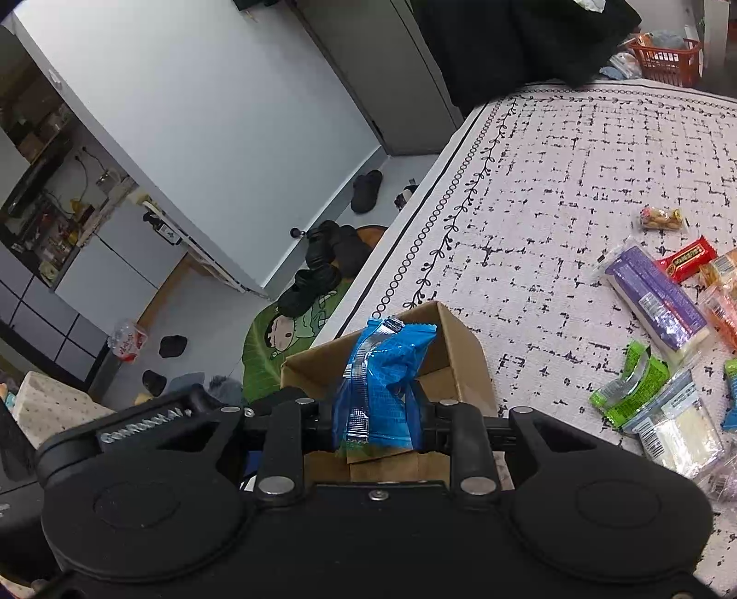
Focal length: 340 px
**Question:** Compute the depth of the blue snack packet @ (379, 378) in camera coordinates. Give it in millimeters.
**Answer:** Approximately 134 mm.

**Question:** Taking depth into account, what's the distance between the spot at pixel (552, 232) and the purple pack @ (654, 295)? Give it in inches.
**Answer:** They're about 5.5 in apart.

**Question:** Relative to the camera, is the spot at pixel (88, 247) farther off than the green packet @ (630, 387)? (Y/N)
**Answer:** Y

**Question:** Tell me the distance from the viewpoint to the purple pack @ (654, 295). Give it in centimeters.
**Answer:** That's 20.9 cm.

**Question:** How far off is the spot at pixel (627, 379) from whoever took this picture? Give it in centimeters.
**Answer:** About 19.4 cm.

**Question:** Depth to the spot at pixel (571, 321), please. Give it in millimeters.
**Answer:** It's 268 mm away.

